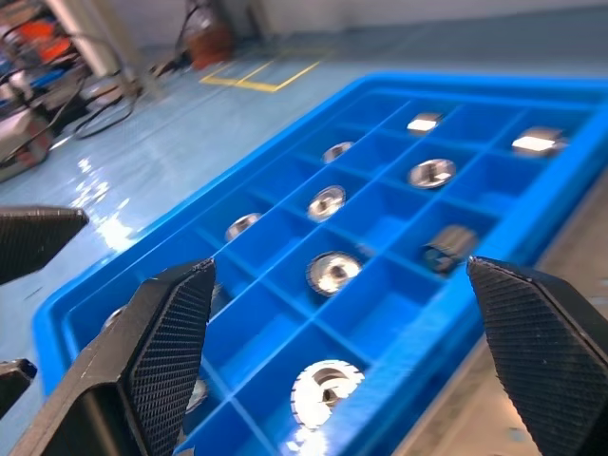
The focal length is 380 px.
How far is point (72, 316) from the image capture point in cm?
25.5

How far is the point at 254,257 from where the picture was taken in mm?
278

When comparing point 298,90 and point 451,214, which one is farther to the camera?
point 298,90

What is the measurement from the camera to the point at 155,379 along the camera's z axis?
6.5cm

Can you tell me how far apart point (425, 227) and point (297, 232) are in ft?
0.312

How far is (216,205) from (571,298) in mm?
264

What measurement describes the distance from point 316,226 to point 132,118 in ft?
2.193

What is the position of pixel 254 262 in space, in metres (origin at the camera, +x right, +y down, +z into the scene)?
(-0.034, 0.027, 0.279)

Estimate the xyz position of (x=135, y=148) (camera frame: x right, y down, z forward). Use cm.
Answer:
(-27.3, -12.9, 62.2)

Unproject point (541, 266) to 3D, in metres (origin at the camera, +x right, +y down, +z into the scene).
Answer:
(0.130, 0.022, 0.201)

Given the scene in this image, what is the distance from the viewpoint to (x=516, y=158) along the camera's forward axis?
9.55 inches

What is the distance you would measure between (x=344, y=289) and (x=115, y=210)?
0.370 metres

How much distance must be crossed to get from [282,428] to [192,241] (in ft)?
0.533

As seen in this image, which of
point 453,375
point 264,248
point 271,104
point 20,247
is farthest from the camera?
point 271,104

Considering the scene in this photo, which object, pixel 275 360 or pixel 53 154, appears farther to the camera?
pixel 53 154

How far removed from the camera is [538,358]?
74 mm

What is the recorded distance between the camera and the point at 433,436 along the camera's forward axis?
158 millimetres

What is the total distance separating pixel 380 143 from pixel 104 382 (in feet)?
0.983

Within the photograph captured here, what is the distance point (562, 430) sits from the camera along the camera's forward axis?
6.7cm

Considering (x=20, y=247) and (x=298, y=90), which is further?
(x=298, y=90)

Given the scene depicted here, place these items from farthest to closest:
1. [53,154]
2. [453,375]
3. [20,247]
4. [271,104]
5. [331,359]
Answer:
[53,154] → [271,104] → [331,359] → [453,375] → [20,247]

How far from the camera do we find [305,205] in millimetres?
297

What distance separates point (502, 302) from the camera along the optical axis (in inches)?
3.48
